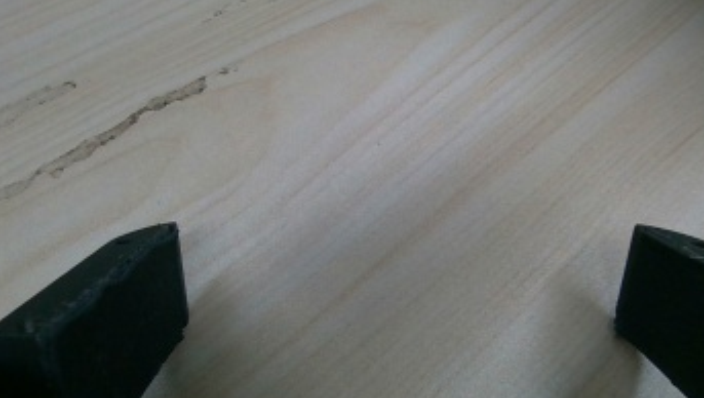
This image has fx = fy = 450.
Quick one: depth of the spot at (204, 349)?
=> 100 mm
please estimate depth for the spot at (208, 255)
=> 110 mm
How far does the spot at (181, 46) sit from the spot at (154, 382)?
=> 99 mm
